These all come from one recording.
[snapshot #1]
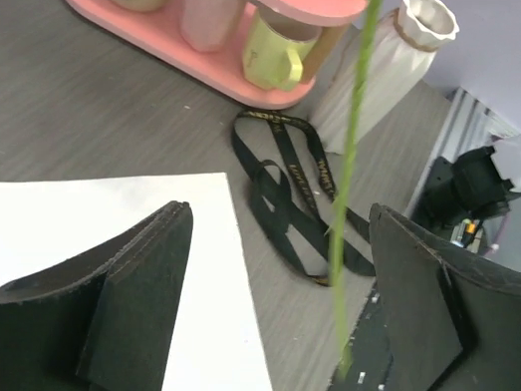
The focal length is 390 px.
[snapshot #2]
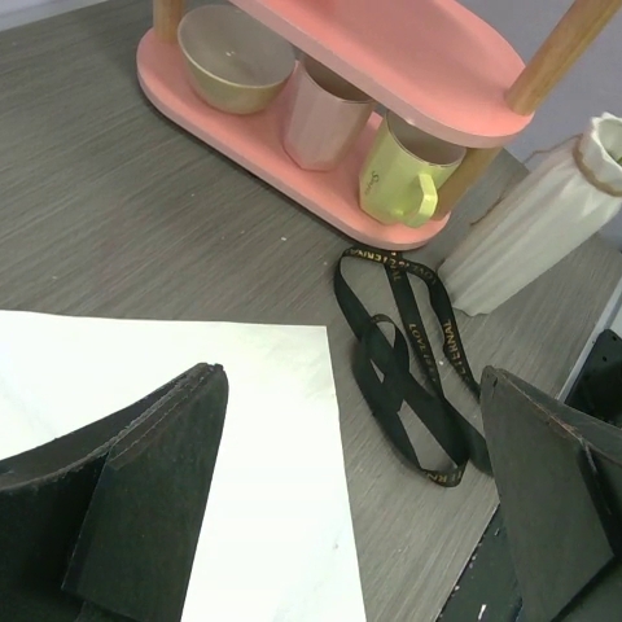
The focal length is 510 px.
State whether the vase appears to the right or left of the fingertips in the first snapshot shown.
right
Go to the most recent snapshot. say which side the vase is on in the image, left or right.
right
